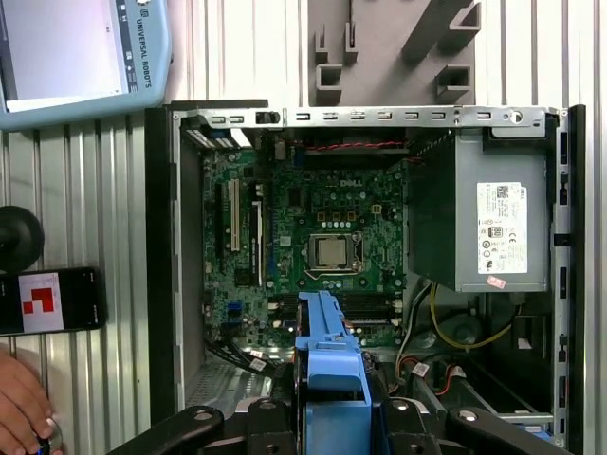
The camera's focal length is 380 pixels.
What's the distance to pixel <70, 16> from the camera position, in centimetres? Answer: 44.0cm
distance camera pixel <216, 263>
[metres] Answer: 0.458m
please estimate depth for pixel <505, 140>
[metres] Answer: 0.307m
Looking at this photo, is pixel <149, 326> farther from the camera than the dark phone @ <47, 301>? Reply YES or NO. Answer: NO
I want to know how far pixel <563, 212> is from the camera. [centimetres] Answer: 30.8cm
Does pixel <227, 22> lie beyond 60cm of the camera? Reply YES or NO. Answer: NO
